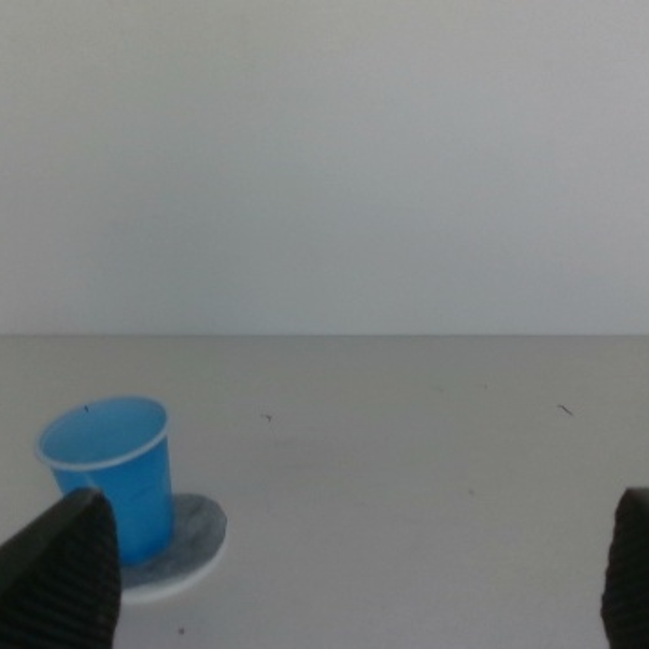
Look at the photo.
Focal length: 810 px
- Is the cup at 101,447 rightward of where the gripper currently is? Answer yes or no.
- no
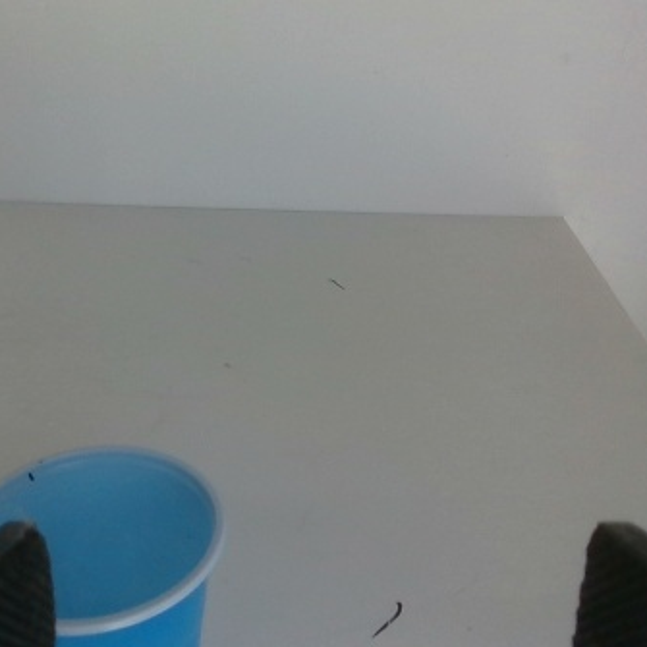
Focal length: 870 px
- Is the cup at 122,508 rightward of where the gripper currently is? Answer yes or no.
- no
